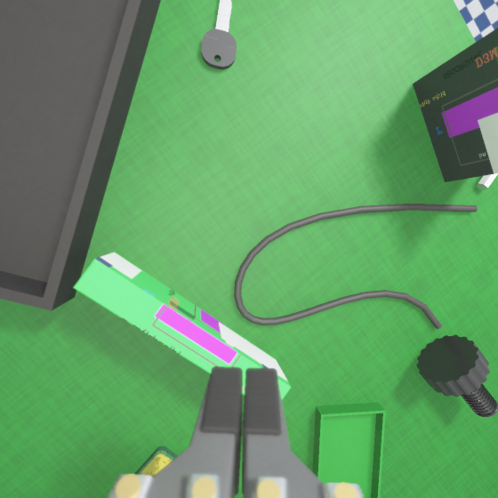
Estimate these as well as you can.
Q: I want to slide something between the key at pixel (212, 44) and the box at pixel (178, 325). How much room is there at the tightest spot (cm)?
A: 12.2
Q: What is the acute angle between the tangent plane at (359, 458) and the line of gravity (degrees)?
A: 90
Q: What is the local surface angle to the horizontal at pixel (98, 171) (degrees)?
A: 90
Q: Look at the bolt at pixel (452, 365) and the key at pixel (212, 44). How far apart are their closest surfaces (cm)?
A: 22.4
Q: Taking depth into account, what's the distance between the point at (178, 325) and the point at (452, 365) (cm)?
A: 16.9
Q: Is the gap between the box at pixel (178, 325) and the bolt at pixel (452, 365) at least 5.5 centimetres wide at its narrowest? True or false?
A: True.
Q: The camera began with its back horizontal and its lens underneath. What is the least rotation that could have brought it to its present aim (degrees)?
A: 10
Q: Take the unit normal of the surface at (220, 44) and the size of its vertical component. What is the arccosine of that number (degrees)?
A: 0
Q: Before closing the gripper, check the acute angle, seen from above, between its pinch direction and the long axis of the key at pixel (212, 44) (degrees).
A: 82
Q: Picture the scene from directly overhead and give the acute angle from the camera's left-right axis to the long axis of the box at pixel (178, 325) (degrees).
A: 36
